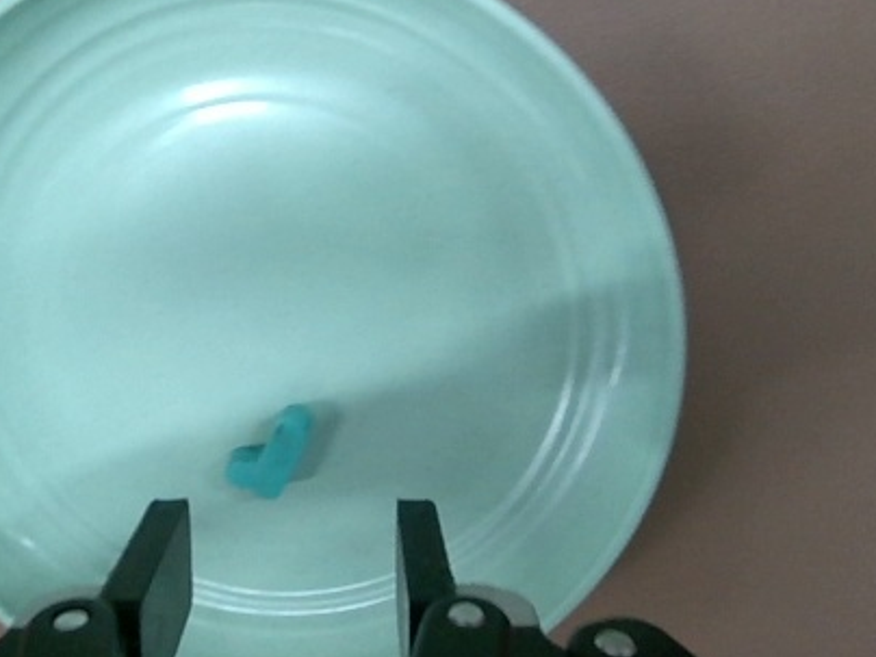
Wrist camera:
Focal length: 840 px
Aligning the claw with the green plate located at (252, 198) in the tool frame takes 1.2 cm to the left and 6.6 cm up.
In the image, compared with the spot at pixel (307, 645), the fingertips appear higher.
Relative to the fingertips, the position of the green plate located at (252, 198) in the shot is higher.
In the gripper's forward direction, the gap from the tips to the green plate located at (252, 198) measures 5.0 cm.
